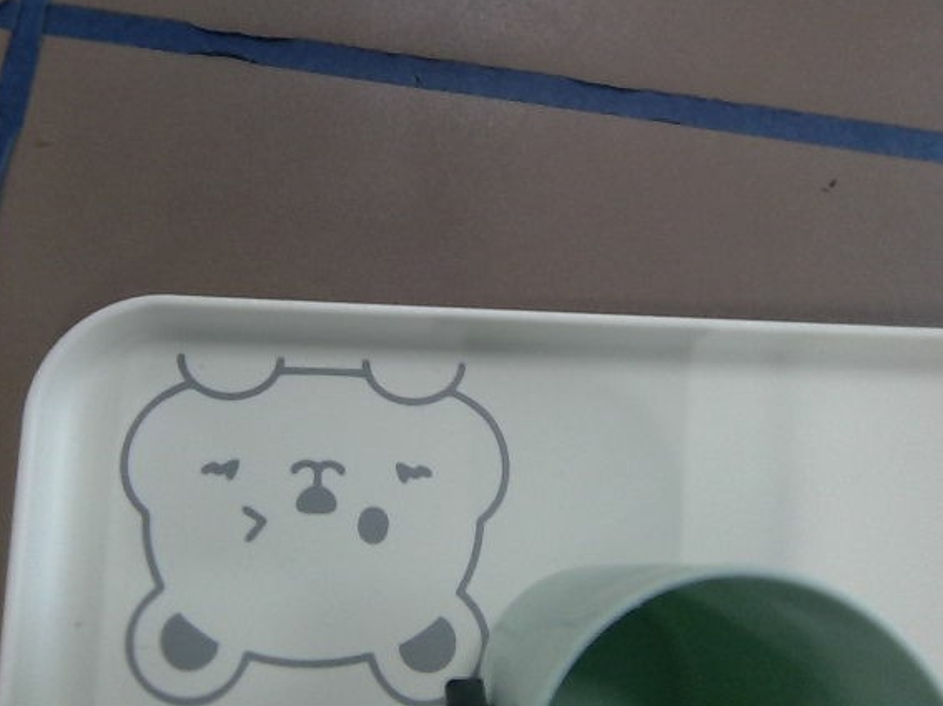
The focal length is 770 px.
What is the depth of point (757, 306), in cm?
22.4
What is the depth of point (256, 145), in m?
0.220
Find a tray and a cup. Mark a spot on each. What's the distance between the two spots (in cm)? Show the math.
Tray: at (286, 505), depth ≈ 20.5 cm
Cup: at (649, 633), depth ≈ 20.2 cm
Offset in the image plane ≈ 10.1 cm
Depth offset = 20.5 − 20.2 = 0.3 cm
Total distance = √(offset in the image plane² + depth offset²) = √(10.1² + 0.3²) = 10.1 cm
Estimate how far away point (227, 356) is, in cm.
20.8
